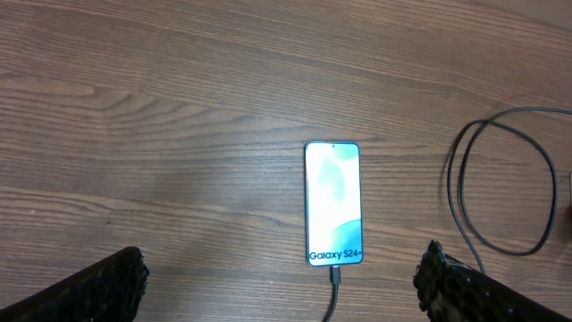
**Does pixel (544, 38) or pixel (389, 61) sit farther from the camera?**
pixel (544, 38)

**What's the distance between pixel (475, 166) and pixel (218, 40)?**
41.6cm

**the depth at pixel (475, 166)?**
44.2cm

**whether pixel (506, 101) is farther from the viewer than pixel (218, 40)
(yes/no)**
yes

